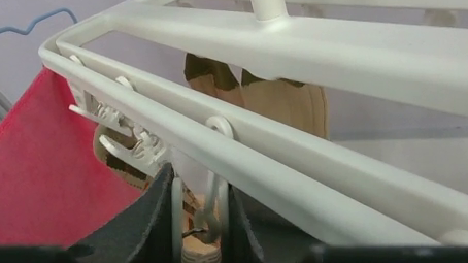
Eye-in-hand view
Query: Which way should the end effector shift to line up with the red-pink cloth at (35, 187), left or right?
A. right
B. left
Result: B.
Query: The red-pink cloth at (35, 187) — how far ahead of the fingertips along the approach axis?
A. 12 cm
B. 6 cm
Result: A.
